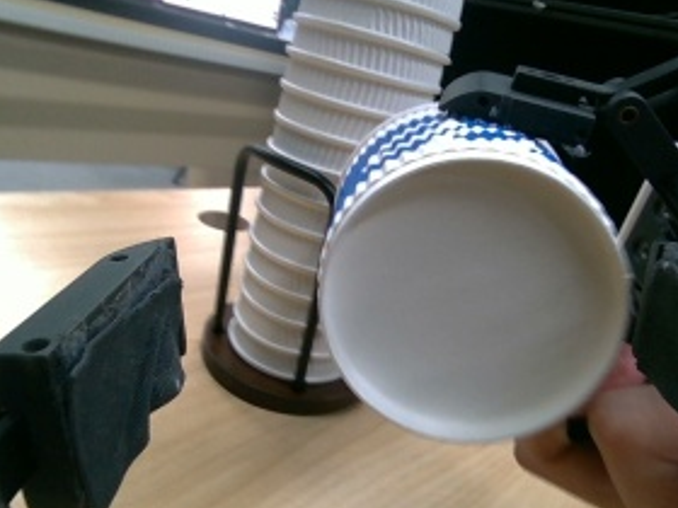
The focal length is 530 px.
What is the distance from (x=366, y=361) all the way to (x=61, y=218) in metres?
0.377

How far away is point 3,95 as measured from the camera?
133.2 cm

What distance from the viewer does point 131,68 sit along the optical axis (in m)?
1.523

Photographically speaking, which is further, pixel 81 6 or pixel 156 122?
pixel 156 122

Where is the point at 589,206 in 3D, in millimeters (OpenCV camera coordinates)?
(53, -10, 109)

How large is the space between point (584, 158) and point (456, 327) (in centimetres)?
5.8

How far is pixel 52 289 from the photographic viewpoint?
1.085 ft

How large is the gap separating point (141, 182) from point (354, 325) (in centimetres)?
238.5

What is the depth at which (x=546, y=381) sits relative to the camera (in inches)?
4.80

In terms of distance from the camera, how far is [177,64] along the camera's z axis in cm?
161.2

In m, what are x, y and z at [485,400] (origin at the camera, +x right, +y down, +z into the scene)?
(0.036, 0.036, 0.126)

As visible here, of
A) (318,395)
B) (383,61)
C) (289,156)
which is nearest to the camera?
(383,61)

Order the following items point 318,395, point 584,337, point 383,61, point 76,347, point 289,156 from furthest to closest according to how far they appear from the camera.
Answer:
1. point 318,395
2. point 289,156
3. point 383,61
4. point 584,337
5. point 76,347

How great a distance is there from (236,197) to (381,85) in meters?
0.097

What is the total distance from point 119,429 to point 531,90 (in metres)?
0.124

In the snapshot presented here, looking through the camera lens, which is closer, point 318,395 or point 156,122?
point 318,395

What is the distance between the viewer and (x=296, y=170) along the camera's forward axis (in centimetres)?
23.9

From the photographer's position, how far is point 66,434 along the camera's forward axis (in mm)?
65

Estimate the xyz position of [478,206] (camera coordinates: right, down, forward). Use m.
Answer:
(0.031, -0.010, 0.114)

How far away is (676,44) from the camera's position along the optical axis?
41.10 inches

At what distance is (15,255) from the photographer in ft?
1.165

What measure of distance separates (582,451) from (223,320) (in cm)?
21.0

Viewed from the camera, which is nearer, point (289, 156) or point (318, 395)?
point (289, 156)
